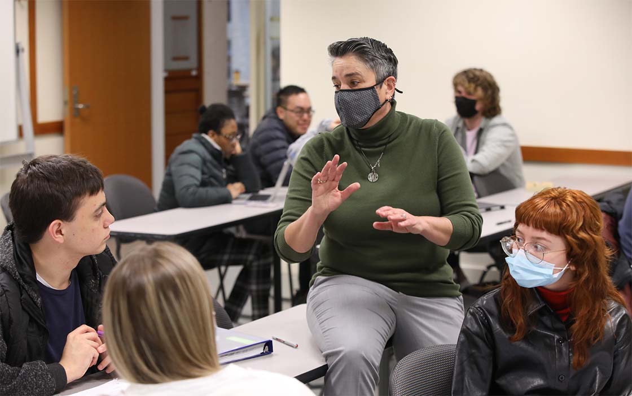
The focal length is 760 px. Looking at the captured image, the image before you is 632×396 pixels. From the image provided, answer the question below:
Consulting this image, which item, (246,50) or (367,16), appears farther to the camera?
(246,50)

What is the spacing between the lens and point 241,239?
4129 mm

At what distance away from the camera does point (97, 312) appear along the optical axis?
78.2 inches

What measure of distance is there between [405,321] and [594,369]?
60 centimetres

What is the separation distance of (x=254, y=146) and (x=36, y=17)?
2.17 metres

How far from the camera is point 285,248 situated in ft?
7.13

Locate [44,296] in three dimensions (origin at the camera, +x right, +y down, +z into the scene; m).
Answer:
(-0.67, 0.24, 1.86)

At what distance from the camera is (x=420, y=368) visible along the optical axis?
1774 mm

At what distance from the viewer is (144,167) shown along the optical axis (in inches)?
258

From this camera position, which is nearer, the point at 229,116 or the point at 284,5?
the point at 284,5

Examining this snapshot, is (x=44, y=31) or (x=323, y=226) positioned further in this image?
(x=44, y=31)

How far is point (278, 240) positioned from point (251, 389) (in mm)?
1066

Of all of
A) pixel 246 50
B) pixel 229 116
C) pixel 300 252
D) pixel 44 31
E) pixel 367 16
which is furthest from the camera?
pixel 246 50

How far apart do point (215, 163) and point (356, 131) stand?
6.34 feet

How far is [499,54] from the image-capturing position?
5.00m

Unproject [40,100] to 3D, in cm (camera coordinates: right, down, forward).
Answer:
(-204, -72, 564)

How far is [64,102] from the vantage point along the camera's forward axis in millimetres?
5801

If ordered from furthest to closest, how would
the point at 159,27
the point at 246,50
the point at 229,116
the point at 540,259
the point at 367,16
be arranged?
the point at 246,50 → the point at 159,27 → the point at 229,116 → the point at 367,16 → the point at 540,259

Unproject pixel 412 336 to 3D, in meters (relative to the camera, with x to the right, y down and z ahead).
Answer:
(0.28, 0.40, 2.19)

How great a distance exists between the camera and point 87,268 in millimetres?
1978

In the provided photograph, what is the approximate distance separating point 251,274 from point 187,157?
0.71m

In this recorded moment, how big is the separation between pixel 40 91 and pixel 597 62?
3920mm

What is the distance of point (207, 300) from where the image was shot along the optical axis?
3.81 feet
